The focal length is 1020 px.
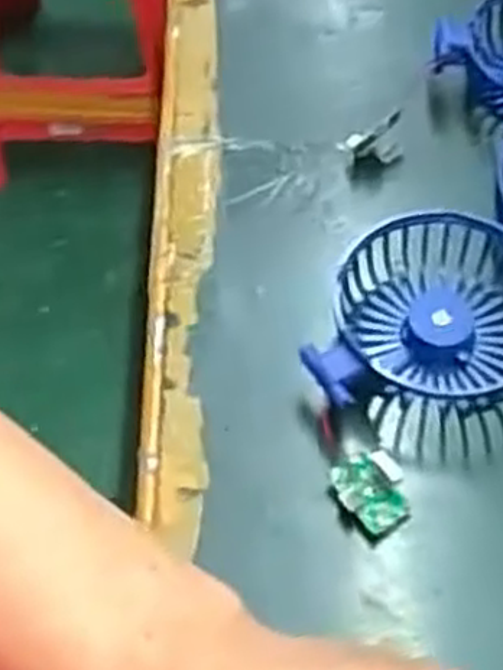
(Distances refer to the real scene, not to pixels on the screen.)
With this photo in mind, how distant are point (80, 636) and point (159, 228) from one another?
22.2 centimetres

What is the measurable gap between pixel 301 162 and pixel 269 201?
0.028 m

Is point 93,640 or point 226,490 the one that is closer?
point 93,640

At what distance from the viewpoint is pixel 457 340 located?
1.397 ft

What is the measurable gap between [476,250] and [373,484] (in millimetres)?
114

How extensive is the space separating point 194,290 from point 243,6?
0.192 meters

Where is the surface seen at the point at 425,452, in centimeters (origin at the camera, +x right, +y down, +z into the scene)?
(7.2, 4.8, 42.8)

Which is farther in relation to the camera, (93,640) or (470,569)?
(470,569)

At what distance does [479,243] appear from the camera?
438 millimetres

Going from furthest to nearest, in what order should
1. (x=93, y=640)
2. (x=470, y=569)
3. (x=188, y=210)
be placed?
(x=188, y=210)
(x=470, y=569)
(x=93, y=640)

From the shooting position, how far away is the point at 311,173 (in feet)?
1.609

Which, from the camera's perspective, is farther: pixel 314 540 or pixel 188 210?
pixel 188 210

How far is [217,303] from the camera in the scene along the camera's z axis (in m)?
0.448

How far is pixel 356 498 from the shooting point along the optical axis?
0.393 m

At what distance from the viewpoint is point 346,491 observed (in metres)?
0.395

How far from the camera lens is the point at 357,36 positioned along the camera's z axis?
1.761 feet

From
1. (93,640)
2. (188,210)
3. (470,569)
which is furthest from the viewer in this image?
(188,210)

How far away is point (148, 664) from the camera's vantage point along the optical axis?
291 mm

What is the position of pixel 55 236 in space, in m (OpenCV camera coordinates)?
(-0.260, -0.133, 1.362)

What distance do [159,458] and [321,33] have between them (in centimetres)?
25.4

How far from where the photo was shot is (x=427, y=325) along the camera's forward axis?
0.432 metres

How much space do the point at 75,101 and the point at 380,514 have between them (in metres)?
0.971

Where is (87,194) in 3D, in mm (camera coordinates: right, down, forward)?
(-220, -189, 1365)
